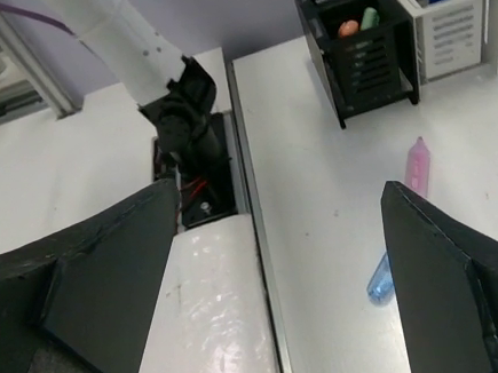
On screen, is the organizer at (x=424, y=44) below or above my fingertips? Above
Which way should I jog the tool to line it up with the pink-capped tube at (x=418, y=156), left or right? Right
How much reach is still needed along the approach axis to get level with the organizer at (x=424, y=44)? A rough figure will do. 0.35 m
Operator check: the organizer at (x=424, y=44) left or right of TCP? Right
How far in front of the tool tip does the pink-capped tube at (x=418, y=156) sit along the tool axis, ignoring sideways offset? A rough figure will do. 0.23 m
